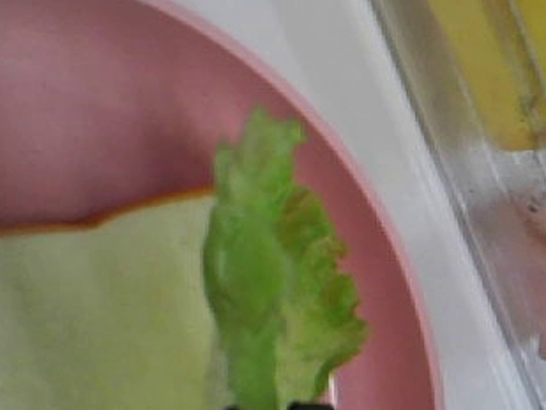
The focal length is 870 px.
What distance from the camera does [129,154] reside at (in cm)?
20.7

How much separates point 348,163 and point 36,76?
0.242ft

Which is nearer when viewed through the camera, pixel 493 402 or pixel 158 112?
pixel 158 112

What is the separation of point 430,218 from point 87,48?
121 mm

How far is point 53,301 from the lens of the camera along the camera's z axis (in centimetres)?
17.2

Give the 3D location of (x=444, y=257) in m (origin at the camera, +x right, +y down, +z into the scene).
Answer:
(0.053, 0.016, 0.268)

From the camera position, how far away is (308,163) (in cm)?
20.7

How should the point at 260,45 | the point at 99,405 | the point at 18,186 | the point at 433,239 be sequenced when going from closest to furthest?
1. the point at 99,405
2. the point at 18,186
3. the point at 260,45
4. the point at 433,239

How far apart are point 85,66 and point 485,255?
140mm

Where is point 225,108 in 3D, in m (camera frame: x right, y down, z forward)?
(-0.011, -0.023, 0.205)

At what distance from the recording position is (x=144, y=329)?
0.179 metres

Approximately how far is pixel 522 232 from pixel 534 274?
13 millimetres

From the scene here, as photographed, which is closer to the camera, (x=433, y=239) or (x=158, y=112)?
(x=158, y=112)

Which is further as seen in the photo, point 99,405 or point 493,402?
point 493,402

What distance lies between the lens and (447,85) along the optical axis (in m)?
0.257

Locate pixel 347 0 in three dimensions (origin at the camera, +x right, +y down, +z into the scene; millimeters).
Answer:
(22, -60, 260)

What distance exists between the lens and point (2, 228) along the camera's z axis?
0.572 ft

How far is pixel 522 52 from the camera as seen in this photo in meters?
0.223

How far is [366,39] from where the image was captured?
0.261 meters

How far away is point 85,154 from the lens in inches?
7.99

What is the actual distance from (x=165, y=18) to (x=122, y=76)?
1.9 centimetres

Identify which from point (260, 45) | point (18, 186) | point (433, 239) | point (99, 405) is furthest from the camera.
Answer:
point (433, 239)
